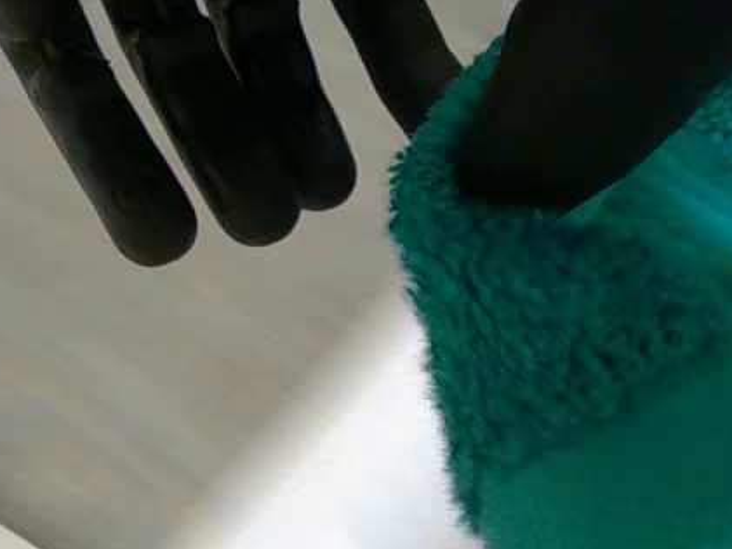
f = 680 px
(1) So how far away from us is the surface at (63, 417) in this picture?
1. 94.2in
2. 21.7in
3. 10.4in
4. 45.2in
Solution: 2.
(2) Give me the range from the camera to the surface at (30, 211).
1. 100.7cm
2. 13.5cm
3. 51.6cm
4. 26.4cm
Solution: 3.
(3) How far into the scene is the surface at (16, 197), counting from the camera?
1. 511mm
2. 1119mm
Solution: 1.
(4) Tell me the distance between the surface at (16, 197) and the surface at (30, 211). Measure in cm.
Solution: 1.4cm
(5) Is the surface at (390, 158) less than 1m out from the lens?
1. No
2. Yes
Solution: 2.
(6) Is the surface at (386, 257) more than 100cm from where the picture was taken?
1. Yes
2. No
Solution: 2.
